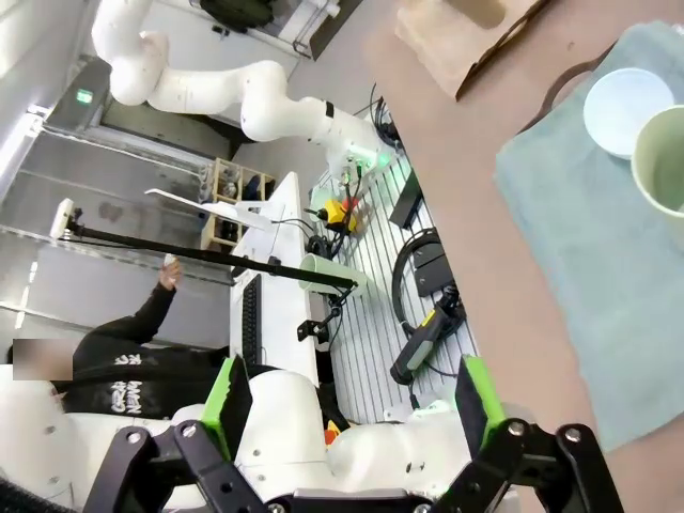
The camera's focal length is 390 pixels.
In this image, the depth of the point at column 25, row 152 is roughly 97.2 in.
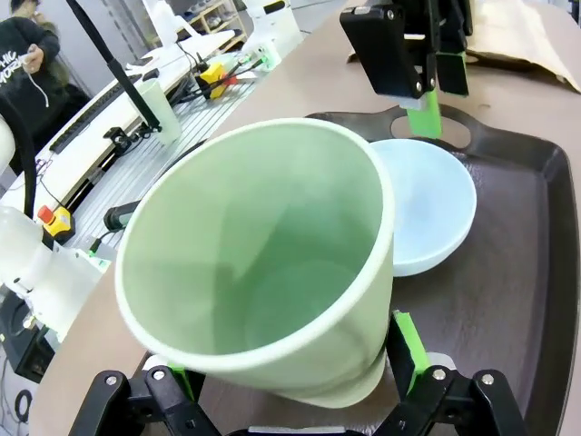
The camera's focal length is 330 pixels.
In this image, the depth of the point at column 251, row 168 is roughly 4.8 in.
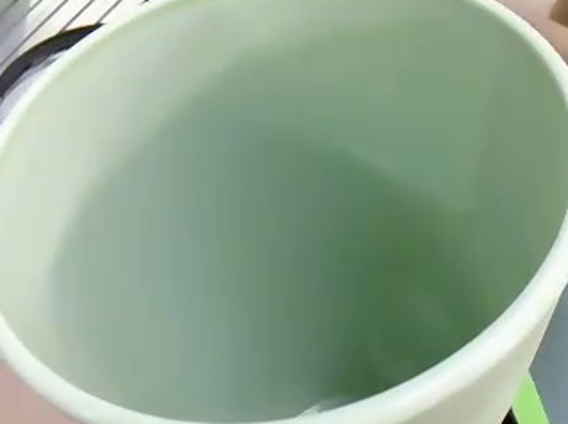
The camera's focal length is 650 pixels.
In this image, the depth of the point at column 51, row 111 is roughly 4.0 in.
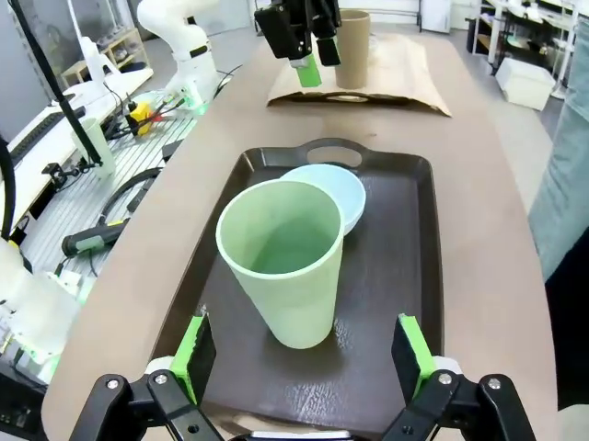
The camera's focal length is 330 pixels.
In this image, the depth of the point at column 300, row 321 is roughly 10.0 in.
